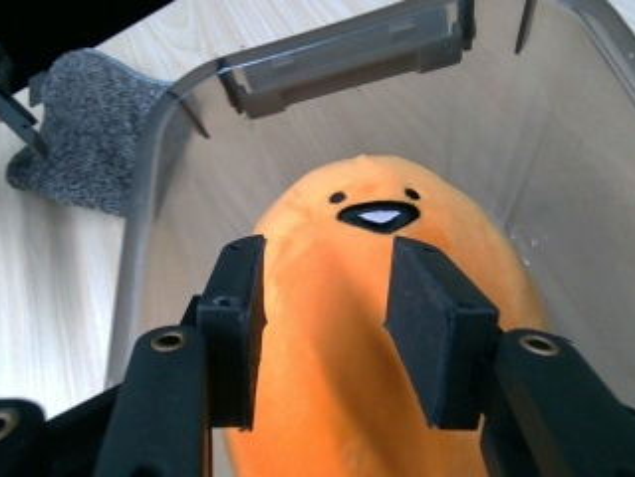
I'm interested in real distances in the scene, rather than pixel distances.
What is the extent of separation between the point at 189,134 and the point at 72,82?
23.5 cm

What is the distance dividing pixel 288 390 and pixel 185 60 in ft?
1.179

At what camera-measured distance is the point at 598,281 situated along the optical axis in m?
0.212

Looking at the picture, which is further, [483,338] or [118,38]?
[118,38]

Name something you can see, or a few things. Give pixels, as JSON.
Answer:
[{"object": "orange plush toy", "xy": [332, 438]}]

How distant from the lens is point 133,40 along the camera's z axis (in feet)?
1.367

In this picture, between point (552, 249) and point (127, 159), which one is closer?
point (552, 249)

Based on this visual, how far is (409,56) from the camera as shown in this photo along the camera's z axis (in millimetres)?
173

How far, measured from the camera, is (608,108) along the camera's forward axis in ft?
0.455

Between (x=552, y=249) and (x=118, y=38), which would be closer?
(x=552, y=249)

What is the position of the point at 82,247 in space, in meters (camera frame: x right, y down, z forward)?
(-0.179, 0.007, 0.316)

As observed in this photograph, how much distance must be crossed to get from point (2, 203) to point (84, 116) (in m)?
0.124

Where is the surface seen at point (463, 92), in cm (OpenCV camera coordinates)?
(6.1, -6.2, 18.8)

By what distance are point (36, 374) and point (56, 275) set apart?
0.073 m

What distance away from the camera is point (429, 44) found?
17.0 cm

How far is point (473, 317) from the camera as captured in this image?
0.073m

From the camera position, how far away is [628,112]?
131 millimetres

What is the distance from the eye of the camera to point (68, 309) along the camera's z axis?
0.965 feet
